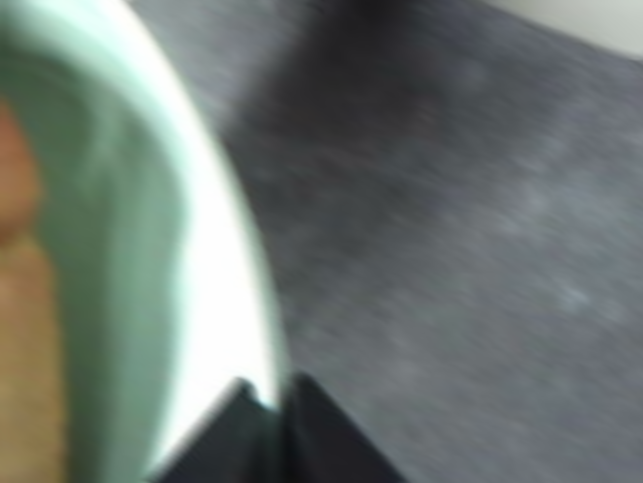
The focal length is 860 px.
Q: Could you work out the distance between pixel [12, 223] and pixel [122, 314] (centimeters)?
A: 2.4cm
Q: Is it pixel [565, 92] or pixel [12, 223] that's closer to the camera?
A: Pixel [12, 223]
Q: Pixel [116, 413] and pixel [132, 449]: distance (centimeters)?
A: 0.6cm
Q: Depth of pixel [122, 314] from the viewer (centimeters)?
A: 13.4cm
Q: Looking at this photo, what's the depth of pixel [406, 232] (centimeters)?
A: 28.4cm
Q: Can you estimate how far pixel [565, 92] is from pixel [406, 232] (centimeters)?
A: 6.8cm
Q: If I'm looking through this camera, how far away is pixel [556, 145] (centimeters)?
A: 27.5cm
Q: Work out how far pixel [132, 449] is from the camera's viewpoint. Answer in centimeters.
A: 13.6cm
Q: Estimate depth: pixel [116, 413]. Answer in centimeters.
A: 13.7cm
